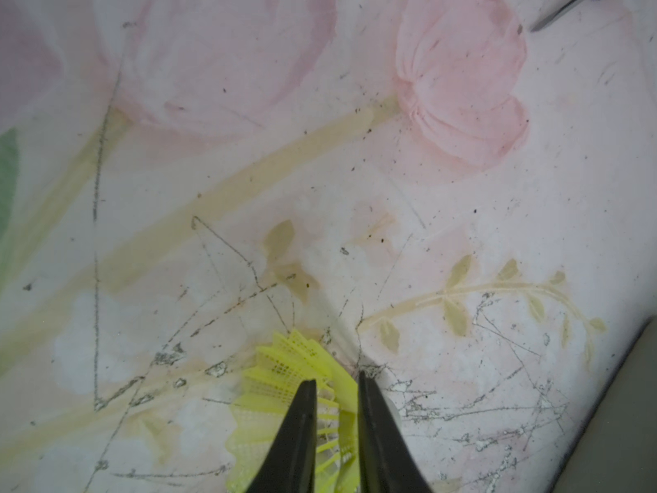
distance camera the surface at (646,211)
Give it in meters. 0.248
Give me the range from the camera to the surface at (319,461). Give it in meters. 0.120
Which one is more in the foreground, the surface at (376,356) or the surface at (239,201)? surface at (239,201)
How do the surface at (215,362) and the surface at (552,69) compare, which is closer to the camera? surface at (215,362)
